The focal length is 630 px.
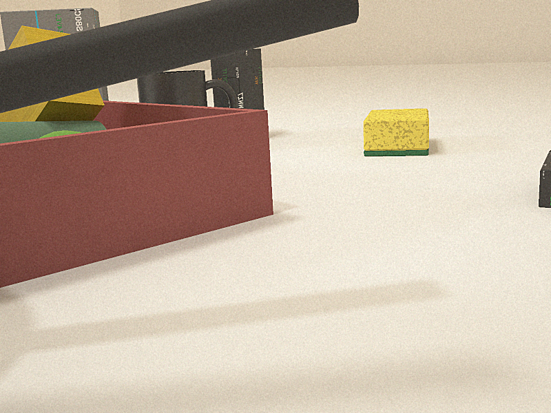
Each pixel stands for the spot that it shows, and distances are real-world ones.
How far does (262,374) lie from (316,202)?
0.866 ft

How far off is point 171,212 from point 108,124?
9.65 inches

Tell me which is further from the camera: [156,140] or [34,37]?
[34,37]

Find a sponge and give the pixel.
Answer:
(397,133)

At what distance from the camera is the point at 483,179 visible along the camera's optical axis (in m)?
0.53

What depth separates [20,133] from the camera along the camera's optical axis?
0.46m

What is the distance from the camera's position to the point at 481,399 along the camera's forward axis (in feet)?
0.69

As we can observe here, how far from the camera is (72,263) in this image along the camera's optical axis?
0.36 metres

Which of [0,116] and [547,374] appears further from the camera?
[0,116]

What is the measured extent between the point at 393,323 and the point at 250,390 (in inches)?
3.02

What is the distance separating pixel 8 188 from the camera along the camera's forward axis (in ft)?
1.09

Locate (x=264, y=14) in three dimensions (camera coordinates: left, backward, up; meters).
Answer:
(0.004, -0.239, 0.073)

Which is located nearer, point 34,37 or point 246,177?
point 246,177

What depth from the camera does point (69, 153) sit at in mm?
352

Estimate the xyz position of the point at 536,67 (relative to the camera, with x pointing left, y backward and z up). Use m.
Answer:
(-0.928, -2.247, 0.492)

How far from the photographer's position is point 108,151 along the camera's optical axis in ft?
1.20

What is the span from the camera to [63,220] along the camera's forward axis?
0.35m

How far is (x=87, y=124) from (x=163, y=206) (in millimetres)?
146
